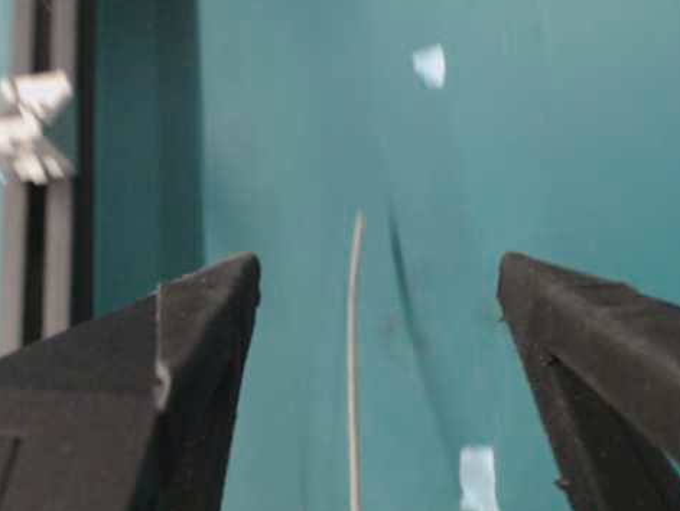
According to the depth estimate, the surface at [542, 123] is two hundred eighty-six millimetres from the camera.
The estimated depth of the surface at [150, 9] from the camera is three hundred eight millimetres.
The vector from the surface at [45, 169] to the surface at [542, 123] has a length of one hundred forty-six millimetres.
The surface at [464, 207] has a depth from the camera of two hundred eighty millimetres.
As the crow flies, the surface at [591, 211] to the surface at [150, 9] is one hundred fifty-five millimetres.
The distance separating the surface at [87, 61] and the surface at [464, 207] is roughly one hundred twenty millimetres.
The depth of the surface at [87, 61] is two hundred seventy-three millimetres.
